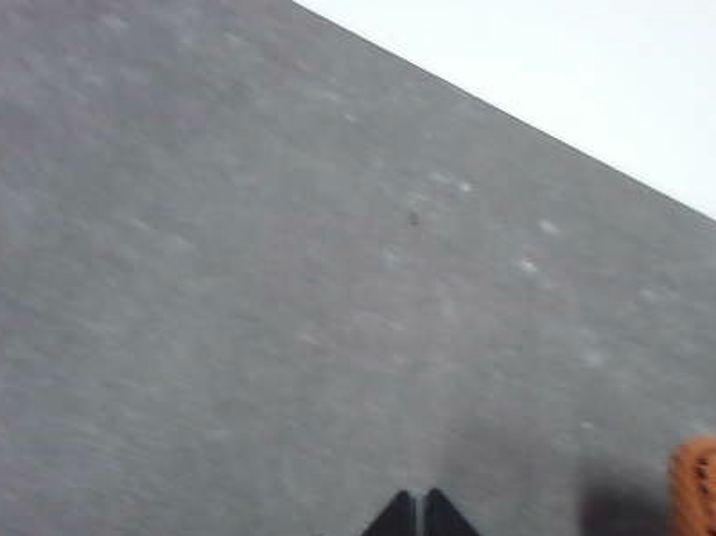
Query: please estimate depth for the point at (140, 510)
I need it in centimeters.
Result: Roughly 25.2 cm from the viewpoint.
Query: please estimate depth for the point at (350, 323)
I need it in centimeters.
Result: Roughly 37.4 cm from the viewpoint.
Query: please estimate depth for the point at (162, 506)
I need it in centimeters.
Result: Roughly 25.5 cm from the viewpoint.
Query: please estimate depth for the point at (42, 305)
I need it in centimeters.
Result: Roughly 30.5 cm from the viewpoint.
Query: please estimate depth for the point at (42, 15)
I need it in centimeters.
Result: Roughly 49.4 cm from the viewpoint.
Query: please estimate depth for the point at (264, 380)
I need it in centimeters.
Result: Roughly 31.9 cm from the viewpoint.
